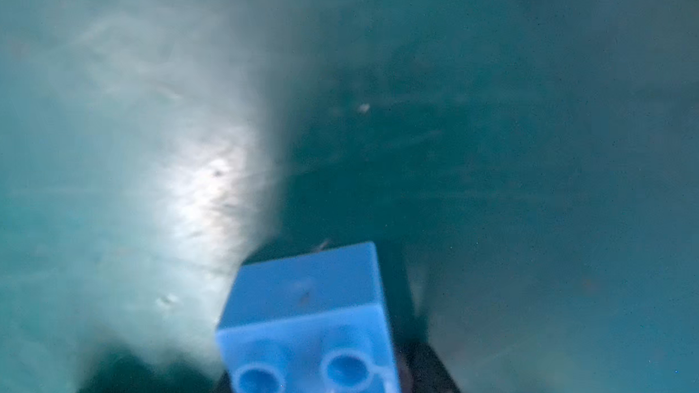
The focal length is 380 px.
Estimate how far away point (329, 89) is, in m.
0.074
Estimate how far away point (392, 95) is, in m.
0.074
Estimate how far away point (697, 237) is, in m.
0.081
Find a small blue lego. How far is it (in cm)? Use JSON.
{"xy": [305, 346], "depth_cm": 7.2}
